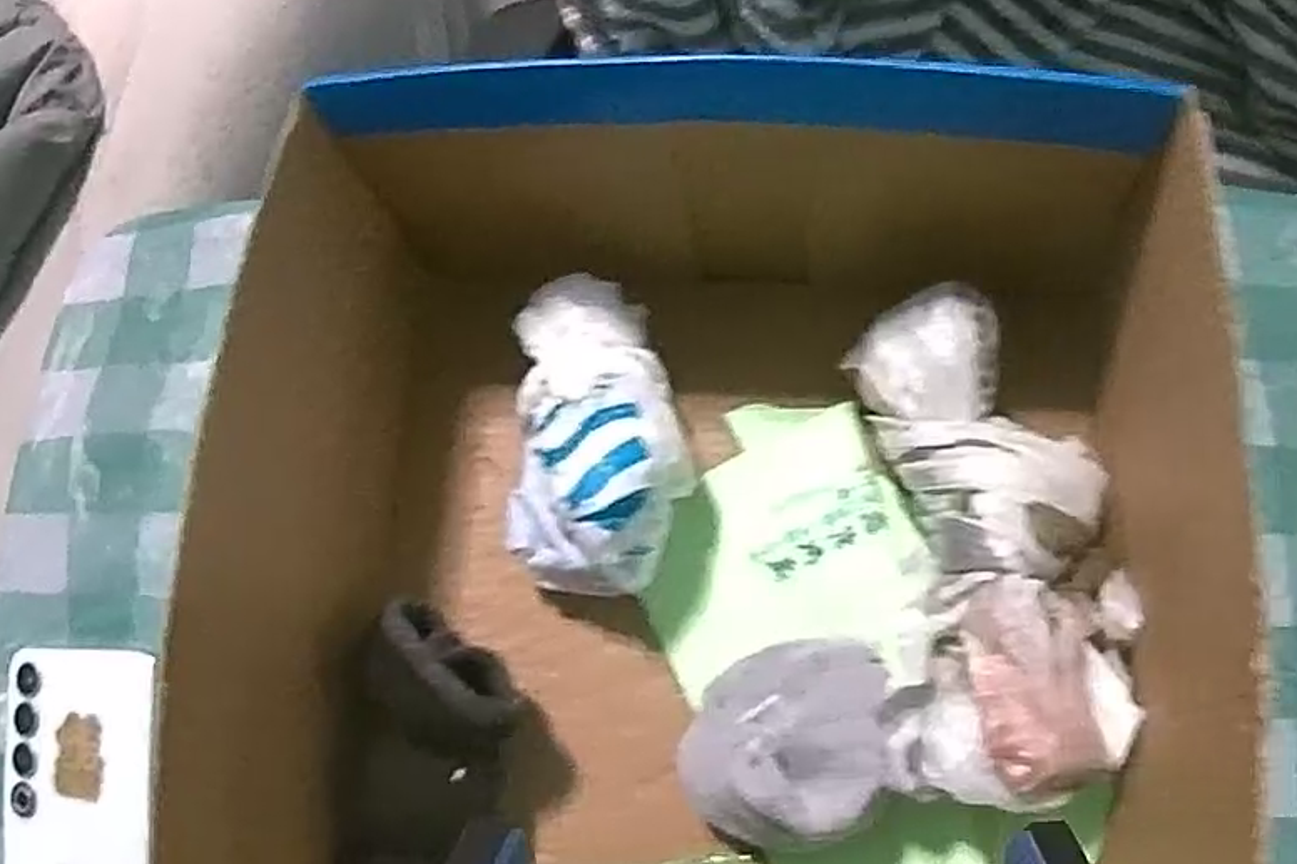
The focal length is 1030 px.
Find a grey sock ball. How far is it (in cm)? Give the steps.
Location: (788, 744)
Edges: (678, 750), (887, 742)
Size in pixels = √((887 - 678)² + (750 - 742)²) = 209 px
True size ≈ 5.4 cm
Distance = focal length · true size / size in pixels = 1030 · 5.4 / 209 = 26.6 cm
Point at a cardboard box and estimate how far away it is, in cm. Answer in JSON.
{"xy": [1205, 452], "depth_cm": 21.0}
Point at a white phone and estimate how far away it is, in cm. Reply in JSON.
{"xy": [77, 853], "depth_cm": 29.2}
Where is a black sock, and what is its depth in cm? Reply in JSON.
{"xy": [420, 736], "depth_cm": 25.8}
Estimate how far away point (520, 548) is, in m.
0.282
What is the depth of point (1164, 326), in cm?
23.5
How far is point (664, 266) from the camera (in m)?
0.313
